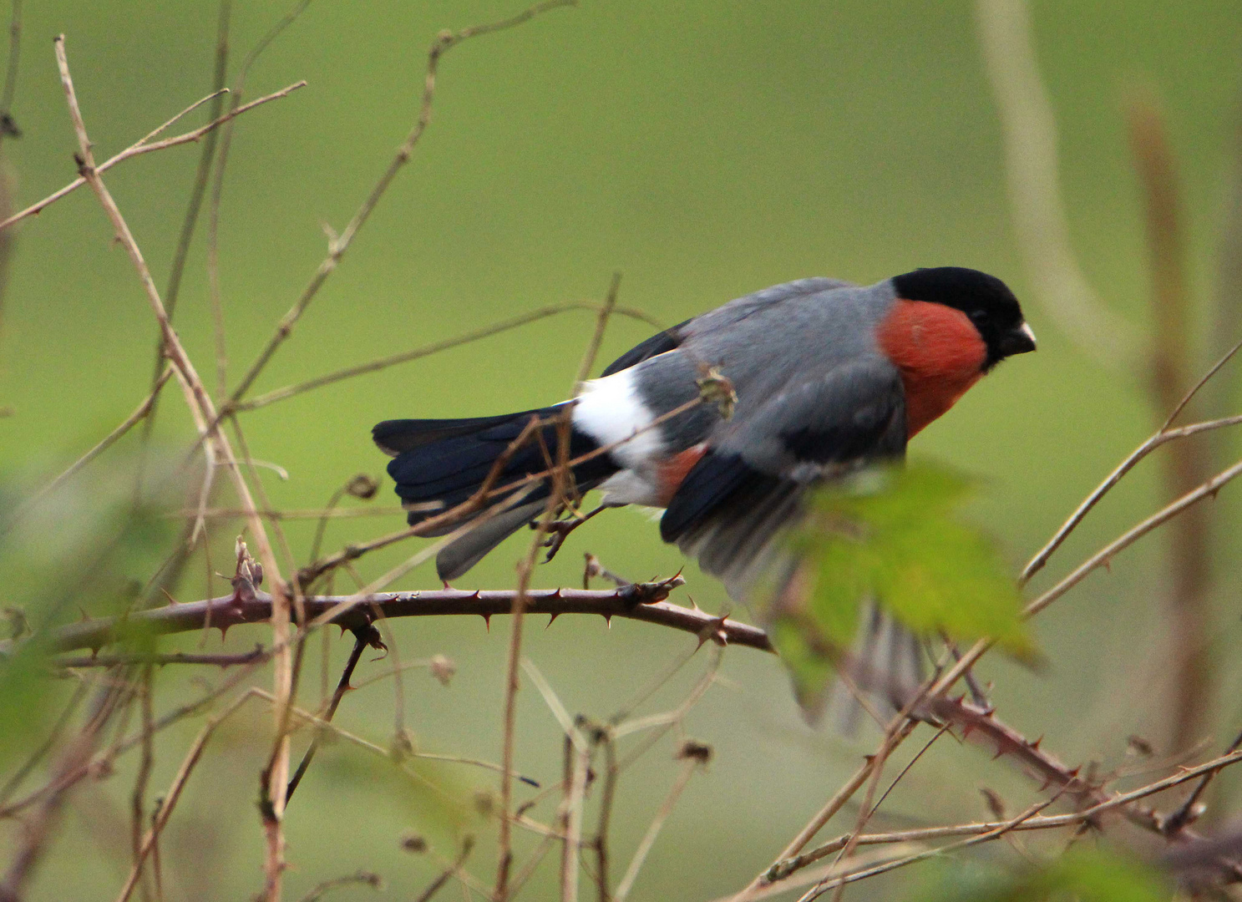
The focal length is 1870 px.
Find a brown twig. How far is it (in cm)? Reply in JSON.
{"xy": [416, 603], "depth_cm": 35.8}
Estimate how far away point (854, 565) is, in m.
0.282
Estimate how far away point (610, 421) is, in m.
0.509
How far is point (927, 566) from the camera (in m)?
0.277
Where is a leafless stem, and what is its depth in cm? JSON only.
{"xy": [1193, 453], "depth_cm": 50.1}
